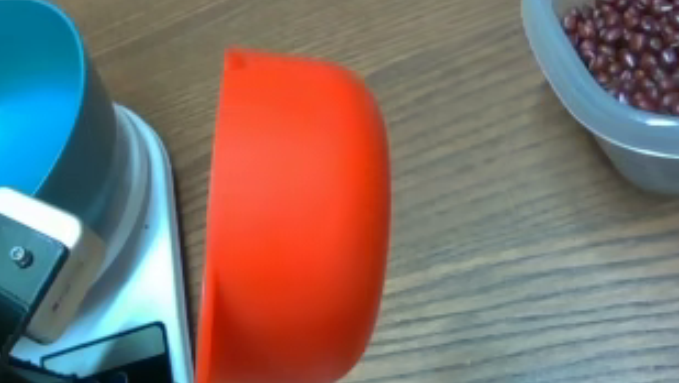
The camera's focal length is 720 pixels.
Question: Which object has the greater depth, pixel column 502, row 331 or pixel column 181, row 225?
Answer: Of pixel column 502, row 331 and pixel column 181, row 225, the camera is farther from pixel column 181, row 225.

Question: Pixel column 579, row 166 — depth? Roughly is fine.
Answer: Pixel column 579, row 166 lies at roughly 33cm from the camera.

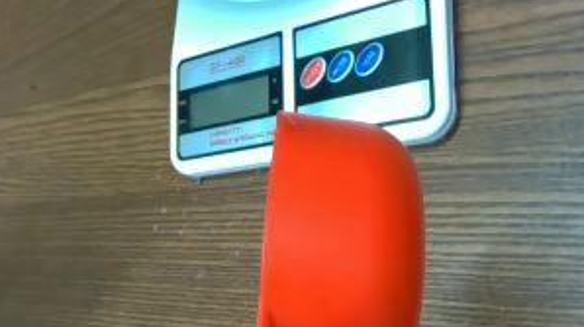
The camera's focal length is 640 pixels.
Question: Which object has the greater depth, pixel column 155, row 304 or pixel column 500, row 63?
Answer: Of pixel column 155, row 304 and pixel column 500, row 63, the camera is farther from pixel column 155, row 304.

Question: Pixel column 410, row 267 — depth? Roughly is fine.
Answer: Pixel column 410, row 267 lies at roughly 10cm from the camera.

